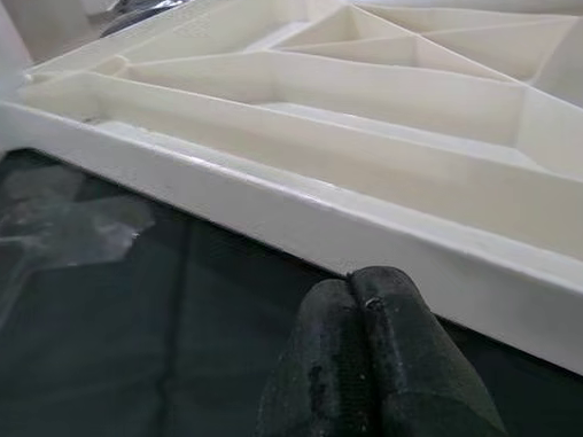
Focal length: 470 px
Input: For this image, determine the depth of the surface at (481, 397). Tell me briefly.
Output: The camera is 2.3 inches from the surface at (481, 397).
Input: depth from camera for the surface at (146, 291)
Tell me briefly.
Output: Close to 8.1 inches.
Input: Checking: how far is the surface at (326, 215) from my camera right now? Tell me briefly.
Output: 6.0 inches from the camera.
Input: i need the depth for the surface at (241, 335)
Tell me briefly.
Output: About 7.0 inches from the camera.
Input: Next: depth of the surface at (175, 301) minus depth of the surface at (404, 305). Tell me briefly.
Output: Around 4.9 inches deeper.
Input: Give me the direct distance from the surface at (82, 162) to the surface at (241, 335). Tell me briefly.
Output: Close to 6.1 inches.
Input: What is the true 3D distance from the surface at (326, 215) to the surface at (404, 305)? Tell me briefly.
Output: Around 3.2 inches, point to point.
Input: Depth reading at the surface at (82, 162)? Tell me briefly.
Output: Looks like 10.7 inches.
